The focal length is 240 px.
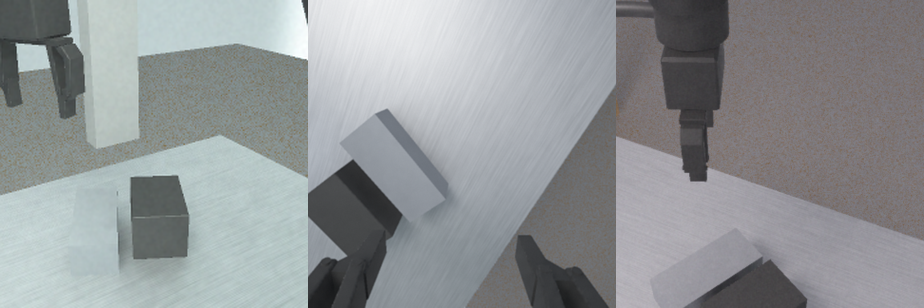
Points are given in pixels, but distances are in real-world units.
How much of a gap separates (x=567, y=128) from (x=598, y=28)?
0.103 m

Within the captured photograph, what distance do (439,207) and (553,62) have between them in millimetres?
215

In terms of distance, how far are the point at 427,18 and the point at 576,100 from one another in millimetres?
180

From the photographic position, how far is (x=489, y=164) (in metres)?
0.297

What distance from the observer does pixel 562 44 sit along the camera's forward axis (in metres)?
0.254

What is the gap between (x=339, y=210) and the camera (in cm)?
25.4

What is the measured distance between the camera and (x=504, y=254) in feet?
4.697

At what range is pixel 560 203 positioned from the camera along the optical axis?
51.92 inches

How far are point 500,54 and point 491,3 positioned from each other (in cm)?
4.8

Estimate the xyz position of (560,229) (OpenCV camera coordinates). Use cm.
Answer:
(53.9, 41.8, 136.9)

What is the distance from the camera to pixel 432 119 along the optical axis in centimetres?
28.0

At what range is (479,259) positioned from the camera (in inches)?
13.41

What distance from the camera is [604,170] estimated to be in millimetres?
1256

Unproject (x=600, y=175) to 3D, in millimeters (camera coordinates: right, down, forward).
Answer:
(695, 108, 1264)

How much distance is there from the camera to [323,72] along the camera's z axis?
26.6 centimetres

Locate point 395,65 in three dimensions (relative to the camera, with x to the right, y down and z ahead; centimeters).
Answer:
(-7.3, -9.7, 26.3)

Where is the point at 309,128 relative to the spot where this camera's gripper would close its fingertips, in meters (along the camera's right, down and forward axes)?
(-0.179, -0.086, 0.140)

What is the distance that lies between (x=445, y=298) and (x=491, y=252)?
109 mm

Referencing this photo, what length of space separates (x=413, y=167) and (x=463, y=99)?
0.094 m
